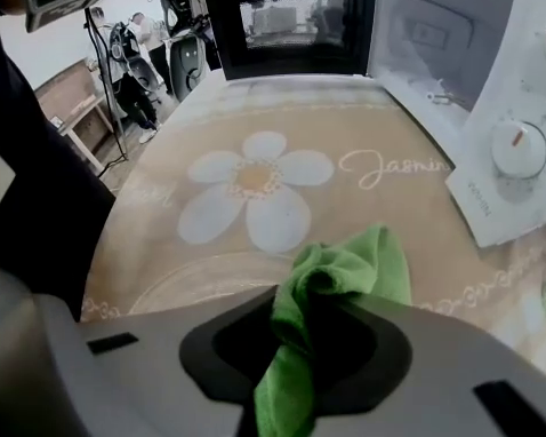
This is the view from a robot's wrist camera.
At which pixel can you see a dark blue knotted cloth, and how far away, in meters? can't see any dark blue knotted cloth
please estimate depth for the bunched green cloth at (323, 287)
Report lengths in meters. roughly 0.092 meters
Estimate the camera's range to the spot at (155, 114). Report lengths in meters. roughly 2.227 meters
